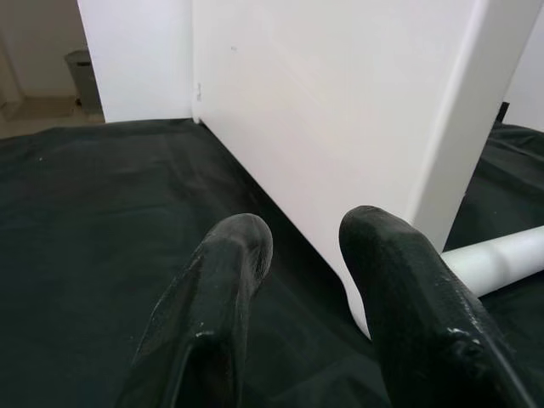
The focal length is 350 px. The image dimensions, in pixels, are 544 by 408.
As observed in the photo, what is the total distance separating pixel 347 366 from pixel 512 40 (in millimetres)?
183

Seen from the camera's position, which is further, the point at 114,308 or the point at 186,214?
the point at 186,214

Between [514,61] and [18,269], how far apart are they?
34.7cm

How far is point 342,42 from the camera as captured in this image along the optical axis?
20.9 cm

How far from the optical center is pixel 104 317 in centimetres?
22.7

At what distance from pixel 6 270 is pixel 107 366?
13.7cm

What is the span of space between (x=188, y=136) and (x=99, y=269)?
32.8cm

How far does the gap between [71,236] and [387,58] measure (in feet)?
0.956

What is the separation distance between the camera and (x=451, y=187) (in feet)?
0.578

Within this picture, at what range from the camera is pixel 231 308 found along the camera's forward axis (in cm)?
6.0

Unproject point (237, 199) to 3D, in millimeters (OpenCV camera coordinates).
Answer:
(-40, -4, 373)

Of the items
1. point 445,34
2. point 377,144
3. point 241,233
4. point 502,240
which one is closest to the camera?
point 241,233

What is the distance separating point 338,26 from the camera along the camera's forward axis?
8.26 inches

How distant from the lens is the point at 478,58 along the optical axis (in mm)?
141

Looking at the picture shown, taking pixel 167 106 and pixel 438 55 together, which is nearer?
pixel 438 55

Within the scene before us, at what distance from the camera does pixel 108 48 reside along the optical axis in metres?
0.549

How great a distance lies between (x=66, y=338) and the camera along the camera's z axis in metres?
0.212

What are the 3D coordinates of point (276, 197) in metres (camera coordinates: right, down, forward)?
(0.002, -0.005, 0.335)

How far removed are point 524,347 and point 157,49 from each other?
0.616 meters

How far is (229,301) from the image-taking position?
0.061 meters

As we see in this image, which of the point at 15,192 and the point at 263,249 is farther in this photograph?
the point at 15,192

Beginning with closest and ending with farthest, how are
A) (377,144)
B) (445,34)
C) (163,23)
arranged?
(445,34)
(377,144)
(163,23)

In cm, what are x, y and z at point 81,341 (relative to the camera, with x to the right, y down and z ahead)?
(-11.9, 8.6, 21.1)
